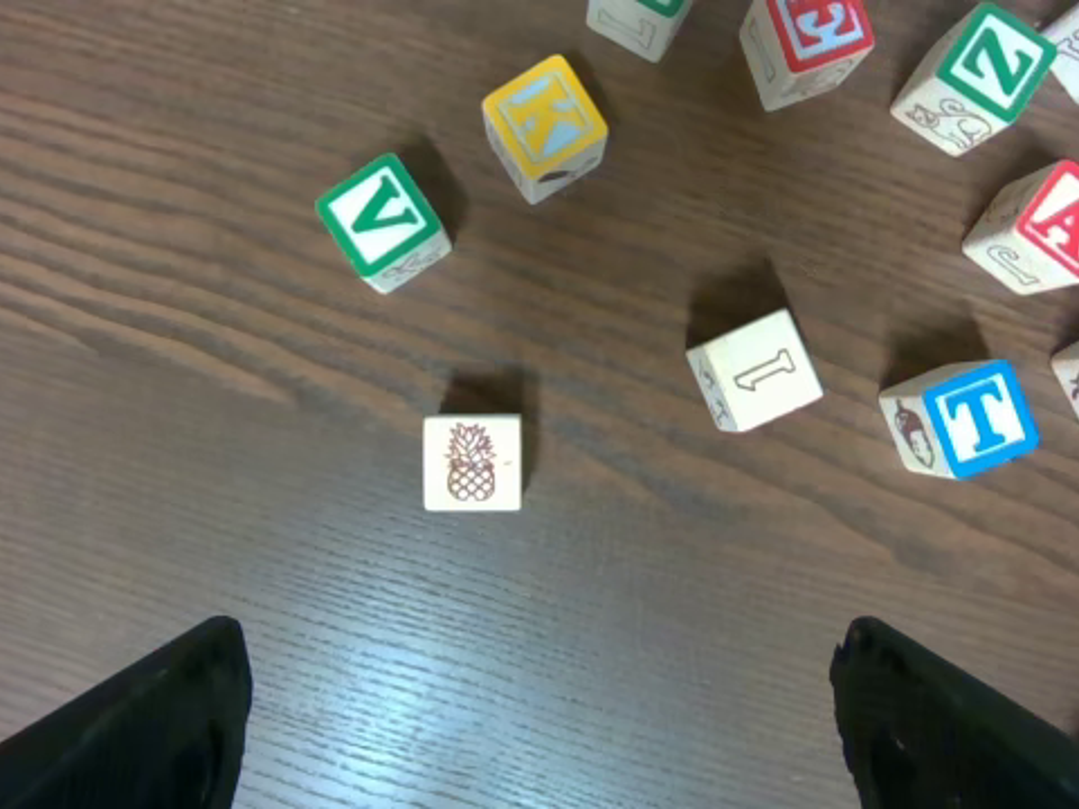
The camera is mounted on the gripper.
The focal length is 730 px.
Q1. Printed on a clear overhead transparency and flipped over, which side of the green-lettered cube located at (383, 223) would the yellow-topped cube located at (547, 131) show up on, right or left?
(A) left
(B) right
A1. A

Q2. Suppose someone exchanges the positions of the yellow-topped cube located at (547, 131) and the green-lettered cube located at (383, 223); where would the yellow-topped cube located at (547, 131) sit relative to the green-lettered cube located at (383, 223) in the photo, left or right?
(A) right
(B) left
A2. B

